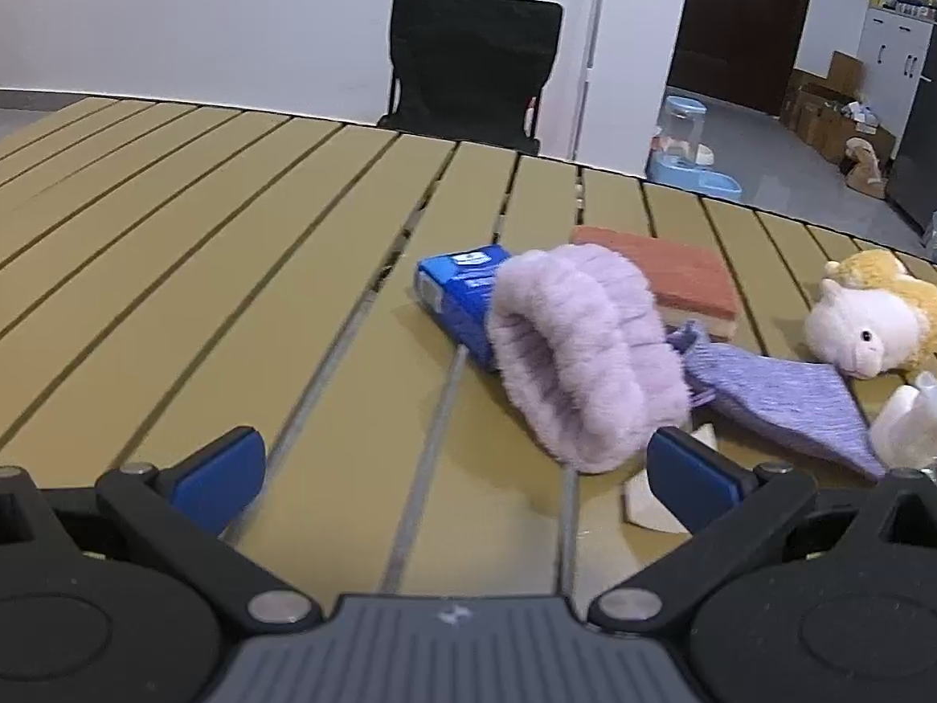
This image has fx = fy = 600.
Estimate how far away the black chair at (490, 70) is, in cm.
127.4
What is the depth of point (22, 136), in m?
0.50
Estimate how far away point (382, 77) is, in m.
1.74
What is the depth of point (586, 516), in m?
0.22
